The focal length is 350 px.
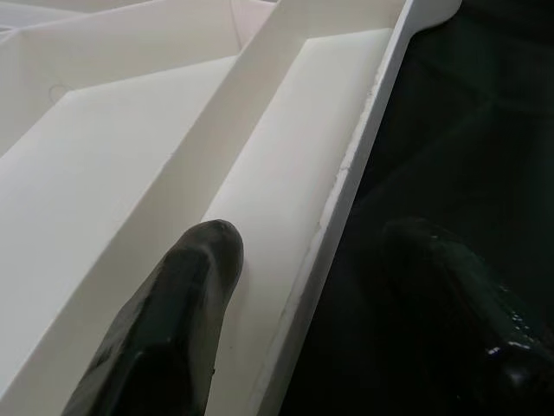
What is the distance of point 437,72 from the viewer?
15.5 centimetres

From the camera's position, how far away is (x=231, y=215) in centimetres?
14.0

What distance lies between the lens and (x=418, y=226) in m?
0.091

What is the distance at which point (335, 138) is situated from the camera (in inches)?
6.01

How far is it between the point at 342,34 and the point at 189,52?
0.304 feet

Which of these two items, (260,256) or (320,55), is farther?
(320,55)

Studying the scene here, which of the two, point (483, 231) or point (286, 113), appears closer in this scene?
point (483, 231)

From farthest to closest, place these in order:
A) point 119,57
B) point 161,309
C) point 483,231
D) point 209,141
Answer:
point 119,57 > point 209,141 > point 483,231 > point 161,309

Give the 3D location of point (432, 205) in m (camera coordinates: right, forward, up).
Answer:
(0.048, 0.114, 0.000)

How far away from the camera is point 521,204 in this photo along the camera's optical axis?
0.109 meters

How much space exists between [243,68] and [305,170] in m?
0.056

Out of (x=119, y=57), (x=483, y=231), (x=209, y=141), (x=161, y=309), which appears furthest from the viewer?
(x=119, y=57)

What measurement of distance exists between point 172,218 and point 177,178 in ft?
0.048

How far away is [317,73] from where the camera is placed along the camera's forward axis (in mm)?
181

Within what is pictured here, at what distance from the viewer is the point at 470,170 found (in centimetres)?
12.2

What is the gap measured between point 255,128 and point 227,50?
0.072 metres

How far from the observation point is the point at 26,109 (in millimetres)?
239

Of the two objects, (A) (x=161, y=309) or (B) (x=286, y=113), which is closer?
(A) (x=161, y=309)

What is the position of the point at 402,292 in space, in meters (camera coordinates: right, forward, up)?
(0.030, 0.088, -0.021)

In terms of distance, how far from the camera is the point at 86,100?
240 millimetres

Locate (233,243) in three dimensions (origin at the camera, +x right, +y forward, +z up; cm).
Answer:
(-1.3, 9.6, -1.0)

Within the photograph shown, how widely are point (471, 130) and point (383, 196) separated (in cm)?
4.7

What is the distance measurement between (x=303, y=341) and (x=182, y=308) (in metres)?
0.041
